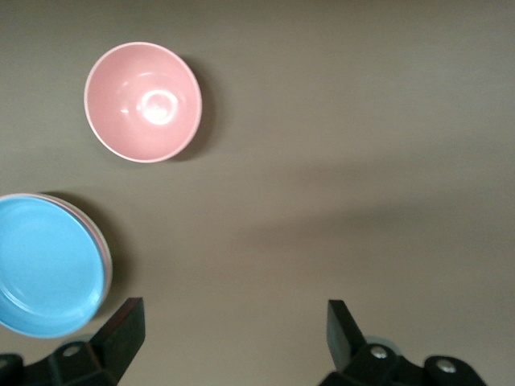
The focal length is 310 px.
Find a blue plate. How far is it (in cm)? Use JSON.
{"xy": [52, 283], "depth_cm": 43.8}
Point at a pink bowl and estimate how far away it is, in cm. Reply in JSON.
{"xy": [142, 92], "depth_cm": 39.5}
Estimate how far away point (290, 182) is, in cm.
42.4
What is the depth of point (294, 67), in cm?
40.0
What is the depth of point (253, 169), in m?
0.42
